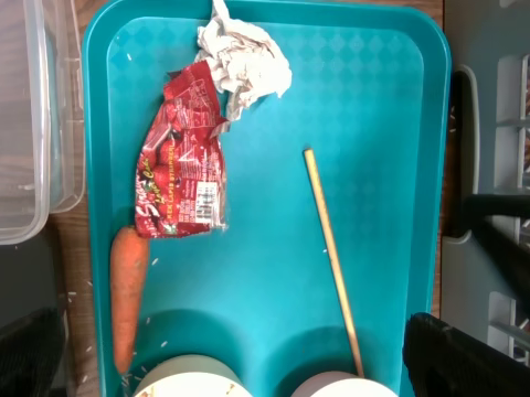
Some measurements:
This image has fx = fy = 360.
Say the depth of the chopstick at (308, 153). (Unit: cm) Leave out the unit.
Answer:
31.0
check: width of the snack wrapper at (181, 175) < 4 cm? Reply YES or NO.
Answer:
NO.
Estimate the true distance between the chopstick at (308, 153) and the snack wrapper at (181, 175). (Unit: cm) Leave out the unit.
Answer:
11.1
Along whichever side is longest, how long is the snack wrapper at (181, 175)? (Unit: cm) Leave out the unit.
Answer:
12.5
